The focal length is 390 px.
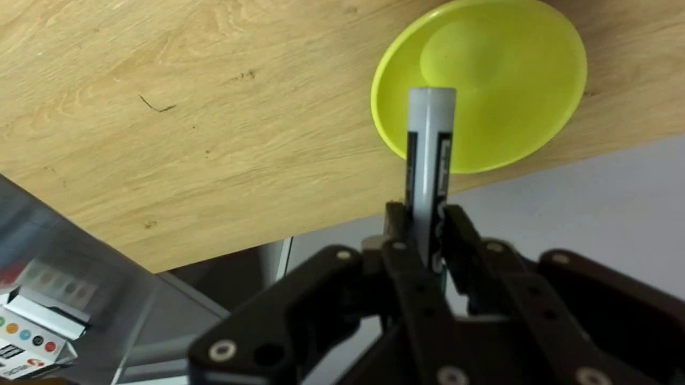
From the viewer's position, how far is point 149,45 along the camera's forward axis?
0.397 m

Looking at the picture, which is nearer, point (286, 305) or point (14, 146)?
point (286, 305)

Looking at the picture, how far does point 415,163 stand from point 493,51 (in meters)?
0.262

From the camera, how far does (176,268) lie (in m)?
0.687

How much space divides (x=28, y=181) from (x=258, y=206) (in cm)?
32.2

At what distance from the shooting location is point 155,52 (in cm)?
40.2

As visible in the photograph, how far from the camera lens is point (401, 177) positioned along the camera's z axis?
1.627ft

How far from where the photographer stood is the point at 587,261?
0.389ft

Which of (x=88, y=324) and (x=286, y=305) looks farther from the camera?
(x=88, y=324)

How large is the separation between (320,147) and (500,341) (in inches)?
15.77

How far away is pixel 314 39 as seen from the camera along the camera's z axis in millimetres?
381

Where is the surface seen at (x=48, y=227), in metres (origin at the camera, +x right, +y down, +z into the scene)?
(-0.639, 0.073, 0.846)

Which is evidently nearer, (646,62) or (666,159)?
(646,62)

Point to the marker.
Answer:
[429,160]

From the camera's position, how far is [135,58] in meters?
0.408

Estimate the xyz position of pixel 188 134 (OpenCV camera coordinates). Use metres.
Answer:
(-0.190, -0.072, 0.476)

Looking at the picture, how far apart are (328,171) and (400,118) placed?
0.162 metres

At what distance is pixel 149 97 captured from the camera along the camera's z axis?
17.38 inches
